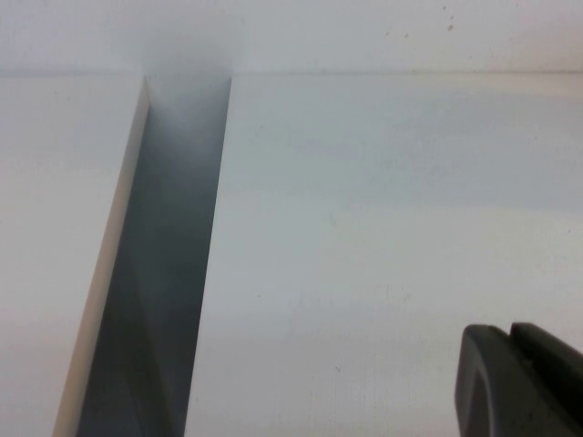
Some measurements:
What's the z-distance of the bare white table at (x=383, y=228) from the camera (cm)? 36.2cm.
From where the camera is, is the surface at (x=145, y=144) the more distant one compared to the surface at (x=35, y=252)? Answer yes or no. Yes.
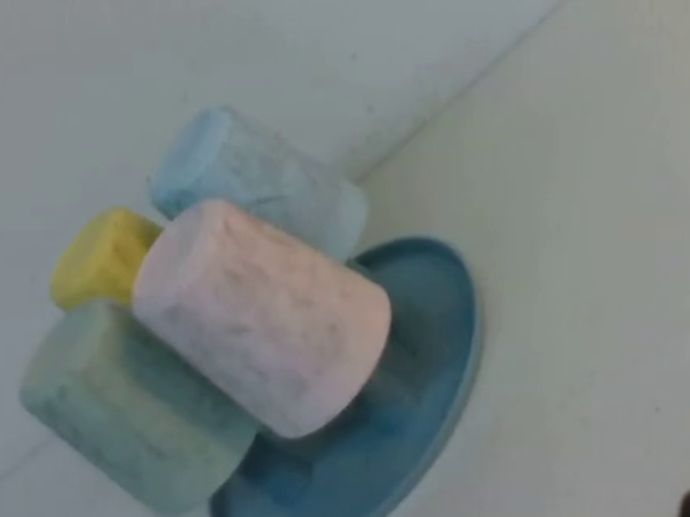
What's the z-distance of the surface at (x=32, y=118) from the camera (cm)? 61.5cm.
From where the camera is, is the stand at (x=403, y=407) the more distant one compared to the surface at (x=451, y=184)? Answer yes or no. No.
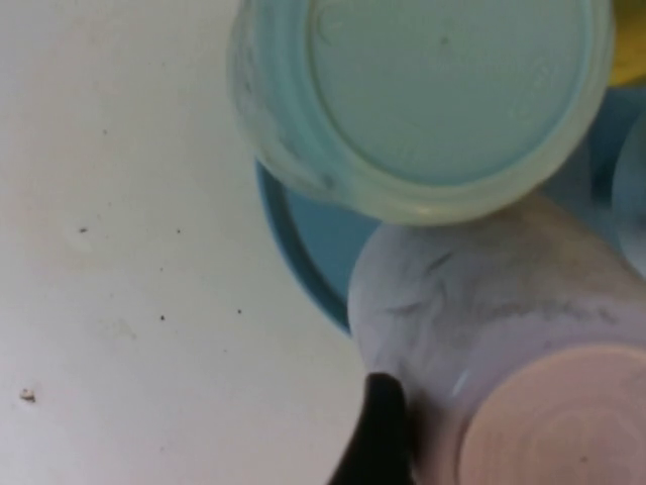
What's the z-distance of the surface at (x=157, y=237) from the camera (cm)? 24.9cm.
From where the camera is, is the surface at (x=128, y=74) the more distant one compared to the surface at (x=384, y=129)? Answer yes or no. Yes.
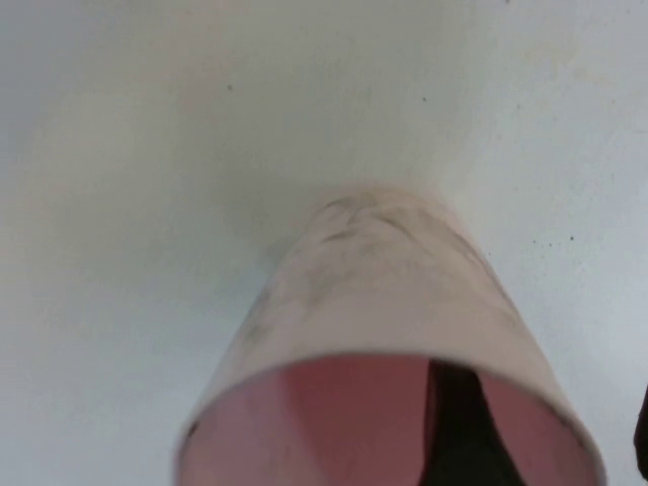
What's the z-distance of the surface at (x=52, y=291) from the camera (cm)? 20.1cm.
From where the camera is, is the surface at (x=471, y=28) the more distant one compared to the surface at (x=126, y=289)? Answer yes or no. No.
